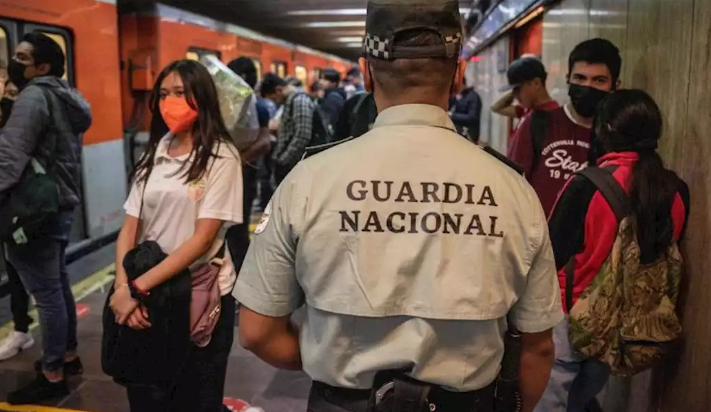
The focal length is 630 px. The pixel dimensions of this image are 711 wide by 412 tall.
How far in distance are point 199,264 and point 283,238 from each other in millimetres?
1033

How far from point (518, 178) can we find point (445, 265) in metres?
0.26

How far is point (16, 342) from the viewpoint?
3.91 metres

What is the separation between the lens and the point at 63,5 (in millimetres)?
5507

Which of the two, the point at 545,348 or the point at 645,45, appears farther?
the point at 645,45

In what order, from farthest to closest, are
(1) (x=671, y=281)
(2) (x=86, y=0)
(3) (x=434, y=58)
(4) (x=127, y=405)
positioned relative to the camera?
(2) (x=86, y=0), (4) (x=127, y=405), (1) (x=671, y=281), (3) (x=434, y=58)

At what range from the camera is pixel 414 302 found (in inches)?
49.8

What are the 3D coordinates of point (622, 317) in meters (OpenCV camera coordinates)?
(0.90, 0.38, 2.12)

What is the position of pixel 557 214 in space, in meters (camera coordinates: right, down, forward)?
(0.70, 0.03, 2.19)

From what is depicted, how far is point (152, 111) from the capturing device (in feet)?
7.96

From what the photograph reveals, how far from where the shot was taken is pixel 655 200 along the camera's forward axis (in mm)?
2055

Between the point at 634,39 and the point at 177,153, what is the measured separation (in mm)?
2139

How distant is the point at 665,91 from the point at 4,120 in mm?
3461

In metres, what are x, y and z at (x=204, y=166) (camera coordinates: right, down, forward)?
(-0.54, -0.14, 2.22)

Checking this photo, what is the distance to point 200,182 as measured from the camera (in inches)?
87.5

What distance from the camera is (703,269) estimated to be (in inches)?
82.3

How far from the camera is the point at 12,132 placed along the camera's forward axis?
9.93 feet

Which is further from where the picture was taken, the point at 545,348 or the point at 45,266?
the point at 45,266

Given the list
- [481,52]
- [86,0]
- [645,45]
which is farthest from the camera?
[481,52]

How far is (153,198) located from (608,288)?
5.27 ft

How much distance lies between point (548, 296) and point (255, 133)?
2.86 metres

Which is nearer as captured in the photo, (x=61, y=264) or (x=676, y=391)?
(x=676, y=391)

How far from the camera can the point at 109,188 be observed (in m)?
6.47
